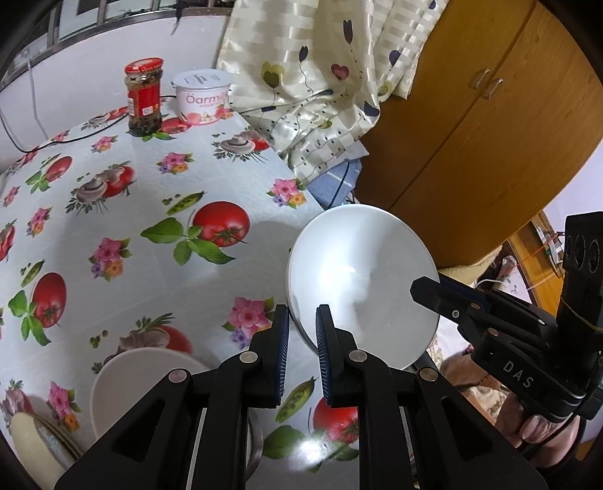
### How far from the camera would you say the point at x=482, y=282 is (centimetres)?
Approximately 80.7cm.

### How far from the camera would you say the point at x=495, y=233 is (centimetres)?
Approximately 59.8cm.

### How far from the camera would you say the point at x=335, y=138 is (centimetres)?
Approximately 49.3cm.

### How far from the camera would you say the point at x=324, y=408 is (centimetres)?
Approximately 19.1cm.

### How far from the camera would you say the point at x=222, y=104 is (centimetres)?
Approximately 34.7cm.

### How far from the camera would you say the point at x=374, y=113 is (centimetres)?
Approximately 45.2cm.

